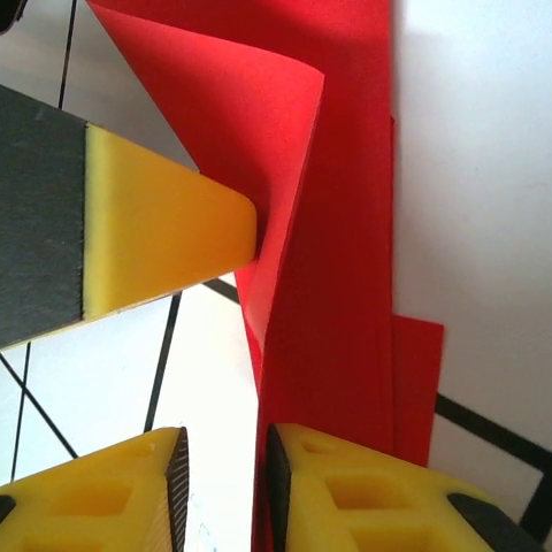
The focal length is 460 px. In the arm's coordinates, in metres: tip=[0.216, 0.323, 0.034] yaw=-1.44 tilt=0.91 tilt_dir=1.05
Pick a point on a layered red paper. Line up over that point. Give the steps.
Layered red paper: pixel (273, 89)
Going straight down, the gripper lands at: (299, 424)
Error right in the picture ≈ 0.002 m
Error up in the picture ≈ 0.079 m
Picture right, in the arm's axes = (cos(yaw), sin(yaw)) = (cos(-1.44), sin(-1.44)) = (0.130, -0.991)
Picture up, in the arm's axes = (-sin(yaw), cos(yaw)) = (0.991, 0.130)
Move = error right × picture right + error up × picture up = 0.002 × (0.130, -0.991) + 0.079 × (0.991, 0.130) = (0.079, 0.008) m
Target = tip + move = (0.216, 0.323) + (0.079, 0.008) = (0.295, 0.331) m
Distance to move = √(0.079² + 0.008²) = 0.079 m
Lined up before the move (within 0.02 m)? 0.079 ≥ 0.02, so no
